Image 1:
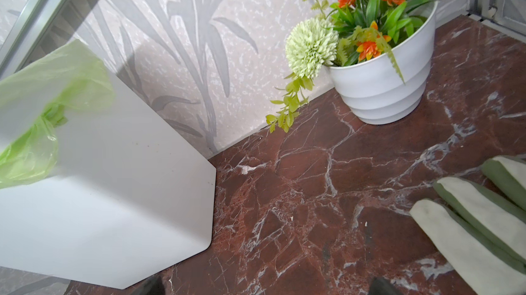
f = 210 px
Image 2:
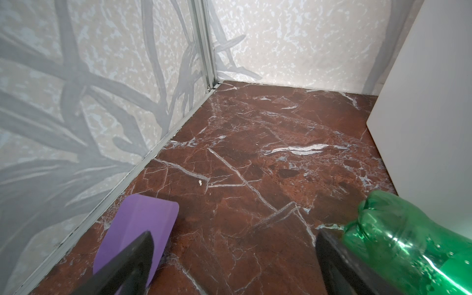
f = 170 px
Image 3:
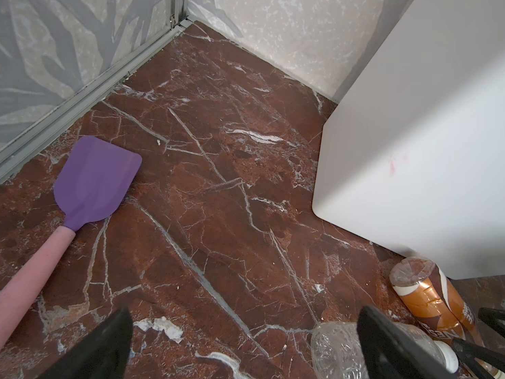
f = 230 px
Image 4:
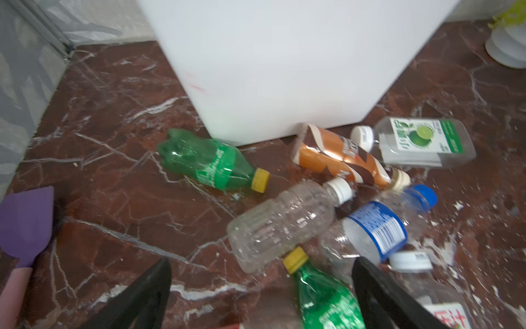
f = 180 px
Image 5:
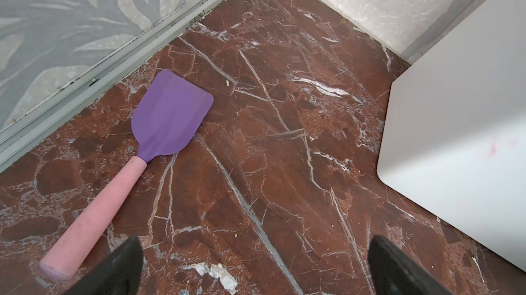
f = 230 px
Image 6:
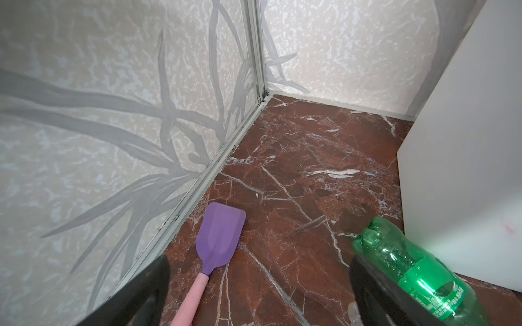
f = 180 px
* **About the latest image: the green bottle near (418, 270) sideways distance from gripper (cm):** 17.7 right
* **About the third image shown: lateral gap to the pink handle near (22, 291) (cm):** 18.5 left
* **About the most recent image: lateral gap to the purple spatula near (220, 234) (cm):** 6.0 left
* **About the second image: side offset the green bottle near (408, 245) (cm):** 12.0 right
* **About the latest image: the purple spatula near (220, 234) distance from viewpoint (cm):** 29.1
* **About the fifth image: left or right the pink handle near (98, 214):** left
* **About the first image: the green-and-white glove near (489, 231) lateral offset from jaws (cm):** 19.8 right
